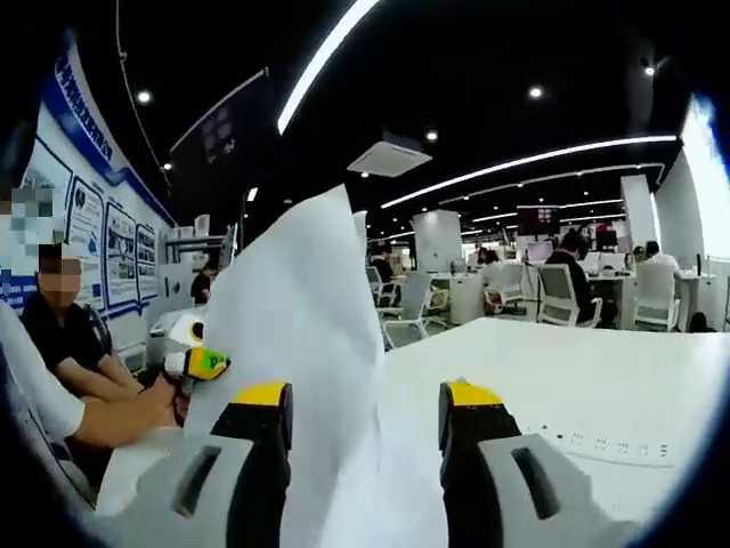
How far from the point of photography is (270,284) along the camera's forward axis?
0.177 meters

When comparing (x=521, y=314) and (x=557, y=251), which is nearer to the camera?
(x=557, y=251)

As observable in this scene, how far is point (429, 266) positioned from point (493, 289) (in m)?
2.432

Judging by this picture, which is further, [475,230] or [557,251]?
[475,230]

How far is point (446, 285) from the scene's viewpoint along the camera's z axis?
3692 millimetres

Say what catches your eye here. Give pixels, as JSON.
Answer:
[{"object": "sheets", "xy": [300, 377]}]

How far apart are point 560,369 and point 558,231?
2660 millimetres

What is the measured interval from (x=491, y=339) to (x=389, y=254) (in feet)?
14.173

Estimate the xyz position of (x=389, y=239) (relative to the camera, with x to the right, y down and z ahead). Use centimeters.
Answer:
(56.3, -88.6, 550.6)

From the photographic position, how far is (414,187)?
16.190ft

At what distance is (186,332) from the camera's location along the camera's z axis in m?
0.241

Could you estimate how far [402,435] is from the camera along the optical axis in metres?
0.291

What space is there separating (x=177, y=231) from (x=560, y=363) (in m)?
5.654

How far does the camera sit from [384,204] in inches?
209.93

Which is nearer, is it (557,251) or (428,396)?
(428,396)

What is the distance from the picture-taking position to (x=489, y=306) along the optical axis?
331.4 cm

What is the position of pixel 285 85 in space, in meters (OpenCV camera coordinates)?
(-0.816, -1.976, 1.776)

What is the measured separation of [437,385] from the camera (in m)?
0.436
